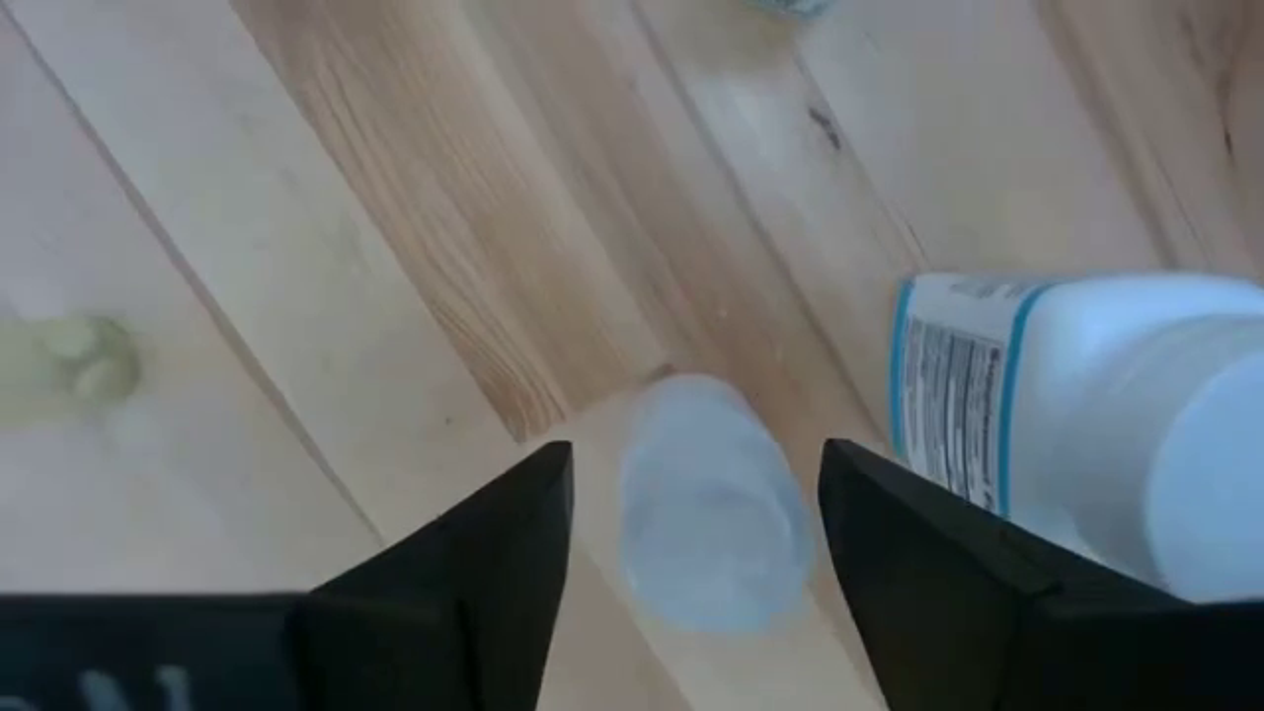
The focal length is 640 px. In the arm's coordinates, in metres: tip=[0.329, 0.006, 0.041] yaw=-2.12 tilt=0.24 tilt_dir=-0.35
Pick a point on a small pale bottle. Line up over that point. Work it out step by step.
Small pale bottle: at (706, 502)
Spot straight below the gripper: (703, 470)
Gap right in the image ≈ 0.001 m
Gap up in the image ≈ -0.003 m
Image right, in the arm's axes = (cos(yaw), sin(yaw)) = (cos(-2.12), sin(-2.12)) = (-0.522, -0.853)
Image up, in the arm's axes = (-sin(yaw), cos(yaw)) = (0.853, -0.522)
Move = gap right · image right + gap up · image up = 0.001 · (-0.522, -0.853) + (-0.003) · (0.853, -0.522) = (-0.003, 0.001) m
Target = tip + move = (0.329, 0.006) + (-0.003, 0.001) = (0.326, 0.007) m
Distance to move = √((-0.003)² + 0.001²) = 0.003 m
Lined up before the move (within 0.02 m)? 0.003 < 0.02, so yes
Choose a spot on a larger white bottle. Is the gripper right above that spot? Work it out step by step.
Larger white bottle: at (1097, 423)
Spot straight below the gripper: (703, 470)
Gap right in the image ≈ 0.052 m
Gap up in the image ≈ 0.013 m
Image right, in the arm's axes = (cos(yaw), sin(yaw)) = (cos(-2.12), sin(-2.12)) = (-0.522, -0.853)
Image up, in the arm's axes = (-sin(yaw), cos(yaw)) = (0.853, -0.522)
Move = gap right · image right + gap up · image up = 0.052 · (-0.522, -0.853) + 0.013 · (0.853, -0.522) = (-0.016, -0.051) m
Target = tip + move = (0.329, 0.006) + (-0.016, -0.051) = (0.313, -0.045) m
Distance to move = √((-0.016)² + (-0.051)²) = 0.053 m
Lined up (within 0.02 m)? 0.053 ≥ 0.02, so no
